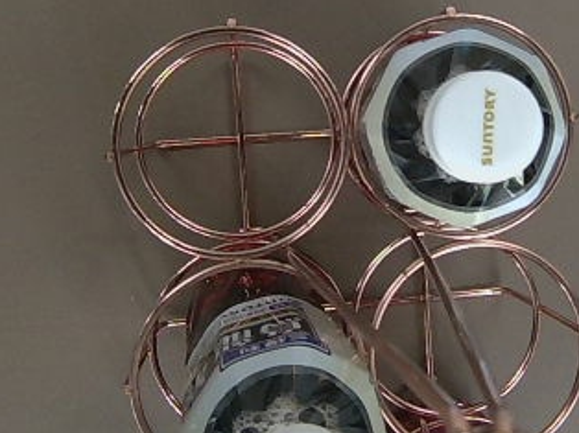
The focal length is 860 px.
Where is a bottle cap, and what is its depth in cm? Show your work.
Location: (484, 120)
Edge pixels: (423, 127), (543, 127)
Apparent size = 543 - 423 = 120 px
True size ~ 3.1 cm
Depth = focal length * true size / apparent size = 860 * 3.1 / 120 = 22.2 cm
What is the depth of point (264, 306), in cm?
31.1
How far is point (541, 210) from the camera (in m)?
0.450
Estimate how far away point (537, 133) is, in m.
0.225
